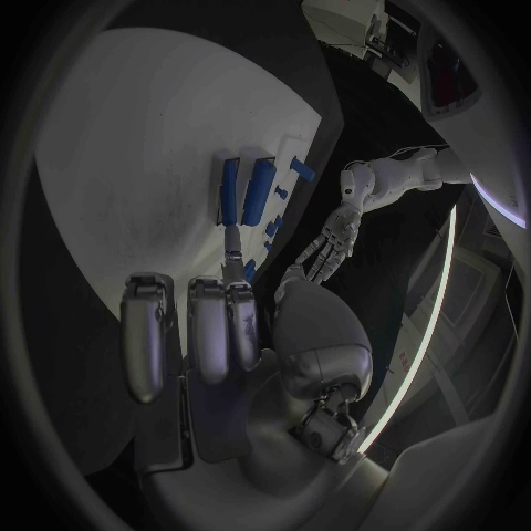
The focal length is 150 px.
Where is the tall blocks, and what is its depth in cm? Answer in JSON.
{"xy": [260, 188], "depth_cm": 14.9}
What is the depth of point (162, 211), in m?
0.09
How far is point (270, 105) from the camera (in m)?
0.12
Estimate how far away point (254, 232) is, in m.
0.28
